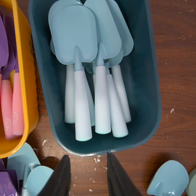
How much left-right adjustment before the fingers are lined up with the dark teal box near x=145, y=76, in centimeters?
right: 10.6cm

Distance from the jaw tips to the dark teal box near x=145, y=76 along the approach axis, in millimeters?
120mm

